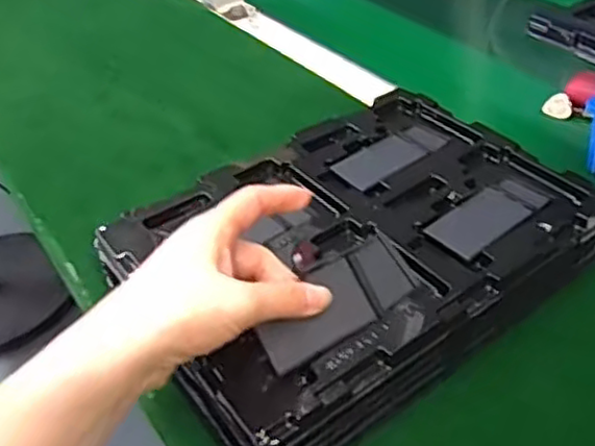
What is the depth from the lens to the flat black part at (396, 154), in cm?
51.9
